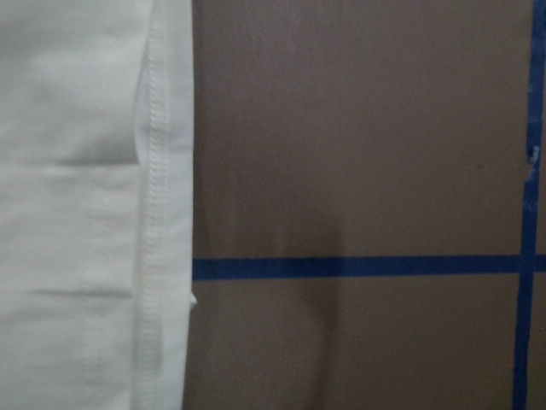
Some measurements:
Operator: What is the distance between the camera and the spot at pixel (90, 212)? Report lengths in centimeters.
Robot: 16.0 centimeters.
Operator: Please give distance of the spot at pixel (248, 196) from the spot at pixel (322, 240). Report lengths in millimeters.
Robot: Around 42 millimeters.
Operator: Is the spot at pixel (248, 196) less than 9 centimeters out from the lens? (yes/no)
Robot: no
